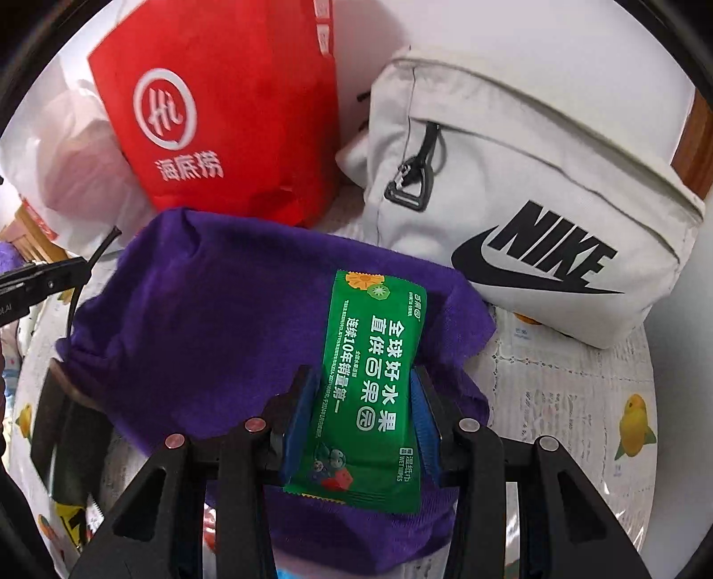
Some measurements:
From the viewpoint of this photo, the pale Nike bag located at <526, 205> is 0.142 m away.
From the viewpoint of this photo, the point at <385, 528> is 0.105 m away.
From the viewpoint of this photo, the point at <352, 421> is 0.105 m away.
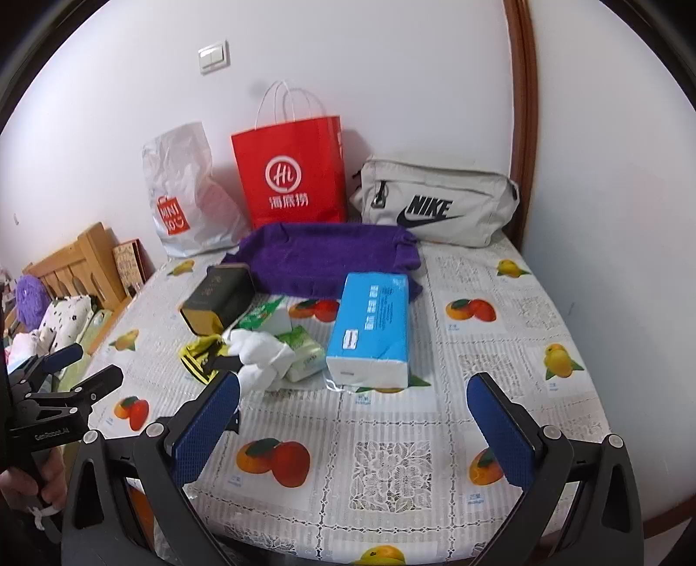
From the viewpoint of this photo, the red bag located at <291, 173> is 0.529 m away.
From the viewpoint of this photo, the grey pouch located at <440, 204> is 0.510 m away.
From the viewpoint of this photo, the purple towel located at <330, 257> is 0.530 m away.
